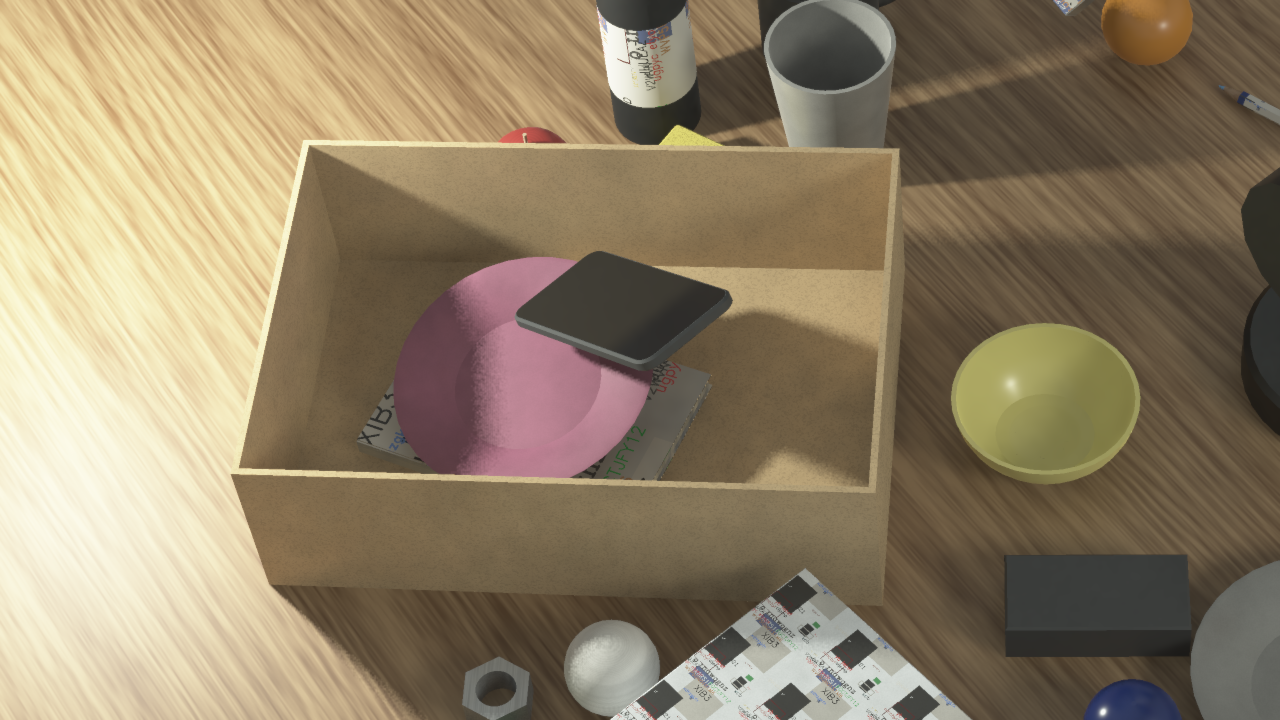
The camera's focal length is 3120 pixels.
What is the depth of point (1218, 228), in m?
2.03
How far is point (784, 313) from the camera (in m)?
2.02
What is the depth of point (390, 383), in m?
2.02
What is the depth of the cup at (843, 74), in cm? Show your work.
True size ~ 7.7 cm
Opposite edges: (770, 74), (891, 74)
Size in pixels = 891 - 770 = 121 px
Depth = focal length * true size / size in pixels = 3120 * 7.7 / 121 = 198.5 cm
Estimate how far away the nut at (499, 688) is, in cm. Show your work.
True size ~ 4.1 cm
Opposite edges: (464, 688), (532, 688)
Size in pixels = 532 - 464 = 68 px
Depth = focal length * true size / size in pixels = 3120 * 4.1 / 68 = 188.1 cm
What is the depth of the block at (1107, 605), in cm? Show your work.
True size ~ 10.7 cm
Opposite edges: (1005, 605), (1189, 605)
Size in pixels = 1189 - 1005 = 184 px
Depth = focal length * true size / size in pixels = 3120 * 10.7 / 184 = 181.4 cm
